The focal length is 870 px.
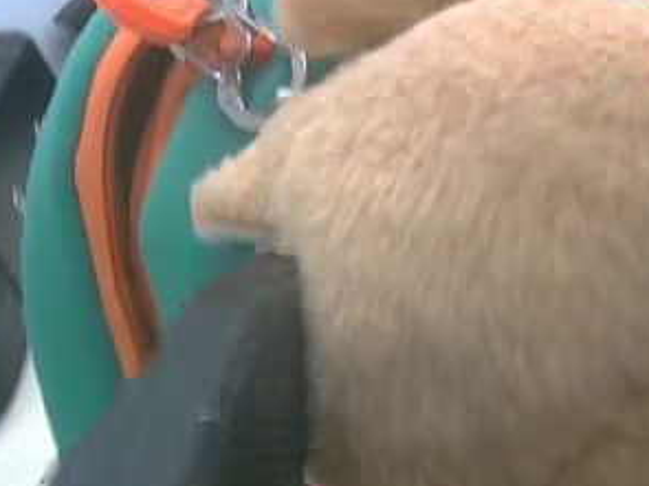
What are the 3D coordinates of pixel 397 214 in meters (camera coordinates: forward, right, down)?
(0.083, 0.007, -0.003)

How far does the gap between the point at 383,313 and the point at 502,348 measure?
0.46 inches

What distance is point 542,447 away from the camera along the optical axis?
81mm

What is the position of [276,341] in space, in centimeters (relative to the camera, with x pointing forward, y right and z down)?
(8.1, -0.4, 0.9)

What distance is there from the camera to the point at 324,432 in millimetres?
89

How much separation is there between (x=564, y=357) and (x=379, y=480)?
0.023 m

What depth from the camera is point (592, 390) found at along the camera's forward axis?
0.256ft

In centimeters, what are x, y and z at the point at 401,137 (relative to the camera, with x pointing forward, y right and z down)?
(8.5, 0.8, -1.0)

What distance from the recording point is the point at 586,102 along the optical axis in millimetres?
78

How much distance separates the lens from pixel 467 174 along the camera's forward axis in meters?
0.080

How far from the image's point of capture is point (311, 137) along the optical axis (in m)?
0.093

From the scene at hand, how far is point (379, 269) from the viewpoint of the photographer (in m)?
0.083

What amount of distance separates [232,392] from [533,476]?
0.031 m

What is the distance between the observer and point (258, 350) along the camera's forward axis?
7.7 cm

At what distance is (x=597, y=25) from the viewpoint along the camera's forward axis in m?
0.082

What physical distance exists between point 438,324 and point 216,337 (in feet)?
0.065
